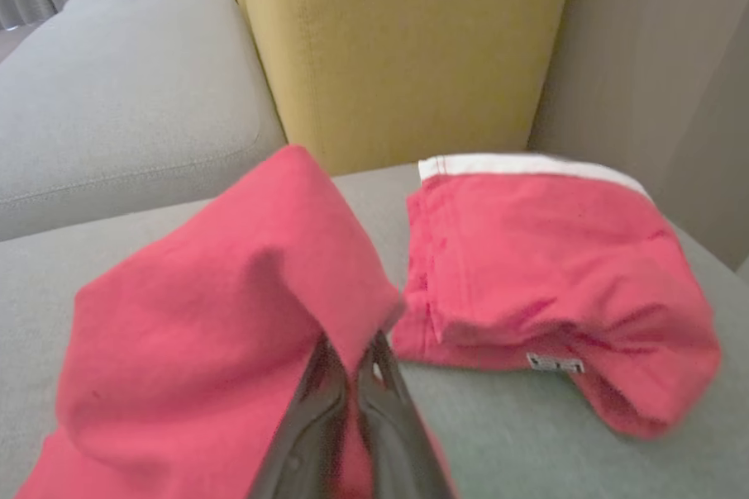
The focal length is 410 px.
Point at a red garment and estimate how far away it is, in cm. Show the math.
Pixel: (553, 287)
Edge pixels: (412, 232), (714, 333)
Apparent size = sqrt((714 - 412)^2 + (333 - 232)^2) = 318 px
Real size: about 16.7 cm
Distance from the camera = focal length * real size / apparent size = 410 * 16.7 / 318 = 21.5 cm
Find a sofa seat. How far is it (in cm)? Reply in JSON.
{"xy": [116, 123], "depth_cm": 53.8}
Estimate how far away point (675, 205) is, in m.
0.418
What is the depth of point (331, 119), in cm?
46.0
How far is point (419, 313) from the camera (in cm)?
22.5
